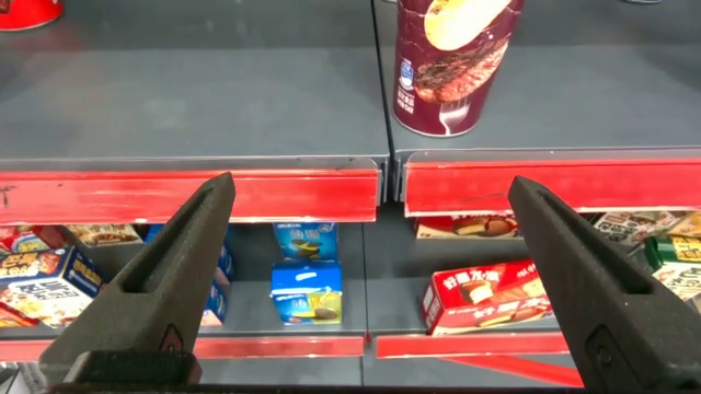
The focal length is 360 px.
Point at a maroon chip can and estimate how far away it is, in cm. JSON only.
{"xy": [455, 60], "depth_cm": 20.4}
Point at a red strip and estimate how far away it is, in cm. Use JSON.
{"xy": [274, 195], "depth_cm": 24.6}
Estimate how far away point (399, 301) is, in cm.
57.8
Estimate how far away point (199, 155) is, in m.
0.24
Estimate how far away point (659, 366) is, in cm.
6.4
